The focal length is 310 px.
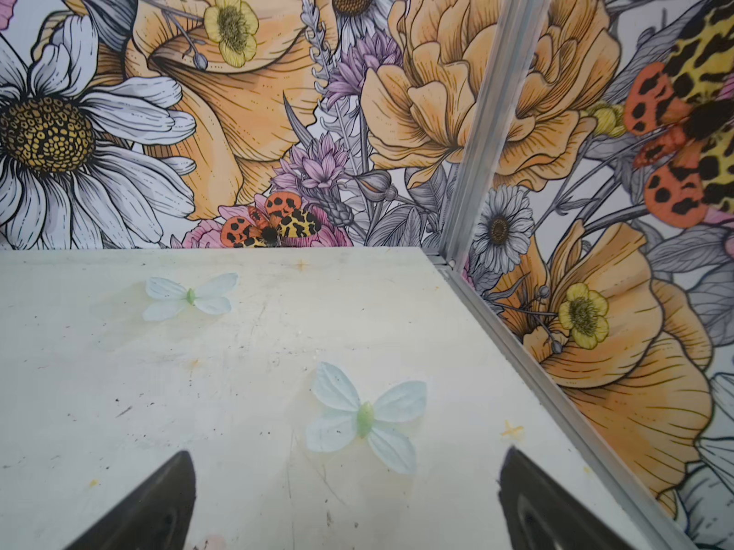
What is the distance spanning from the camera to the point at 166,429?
0.708 feet

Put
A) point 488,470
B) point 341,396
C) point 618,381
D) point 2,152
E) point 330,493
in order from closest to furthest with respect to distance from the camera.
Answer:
point 330,493 < point 488,470 < point 341,396 < point 618,381 < point 2,152

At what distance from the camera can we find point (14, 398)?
0.216 m

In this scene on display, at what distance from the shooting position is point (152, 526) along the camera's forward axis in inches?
2.60

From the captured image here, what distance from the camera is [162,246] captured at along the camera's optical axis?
45.0 centimetres

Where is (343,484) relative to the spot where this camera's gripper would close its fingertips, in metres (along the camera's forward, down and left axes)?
(0.114, 0.080, 0.009)

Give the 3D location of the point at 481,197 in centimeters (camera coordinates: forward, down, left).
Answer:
(50.5, -11.2, -17.9)

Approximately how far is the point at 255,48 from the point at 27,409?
15.75 inches

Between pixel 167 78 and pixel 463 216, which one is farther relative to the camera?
pixel 463 216

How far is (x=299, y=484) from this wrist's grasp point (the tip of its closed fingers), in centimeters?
14.0

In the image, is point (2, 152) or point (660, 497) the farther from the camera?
point (2, 152)

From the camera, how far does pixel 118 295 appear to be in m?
0.329

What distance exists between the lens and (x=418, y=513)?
19.7 centimetres

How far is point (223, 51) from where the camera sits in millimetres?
364

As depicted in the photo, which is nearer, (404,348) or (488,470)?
(488,470)

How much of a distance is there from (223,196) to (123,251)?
0.493 ft

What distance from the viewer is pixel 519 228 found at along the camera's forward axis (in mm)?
436

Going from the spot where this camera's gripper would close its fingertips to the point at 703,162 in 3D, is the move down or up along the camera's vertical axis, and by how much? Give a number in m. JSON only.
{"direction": "up", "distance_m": 0.136}

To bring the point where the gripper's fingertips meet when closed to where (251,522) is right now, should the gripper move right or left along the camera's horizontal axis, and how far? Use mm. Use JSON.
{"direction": "left", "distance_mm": 64}

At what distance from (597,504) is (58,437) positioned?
386 millimetres

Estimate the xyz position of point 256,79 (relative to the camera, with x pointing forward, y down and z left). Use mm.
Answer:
(385, -225, 139)

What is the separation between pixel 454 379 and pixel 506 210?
26.8 centimetres

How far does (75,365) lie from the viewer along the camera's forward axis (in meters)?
0.248

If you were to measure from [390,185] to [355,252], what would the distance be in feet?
0.374

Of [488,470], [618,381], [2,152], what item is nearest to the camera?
[488,470]

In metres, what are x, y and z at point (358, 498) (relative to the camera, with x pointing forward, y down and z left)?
(0.199, 0.140, 0.006)

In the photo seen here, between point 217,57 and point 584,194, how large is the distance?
0.437 metres
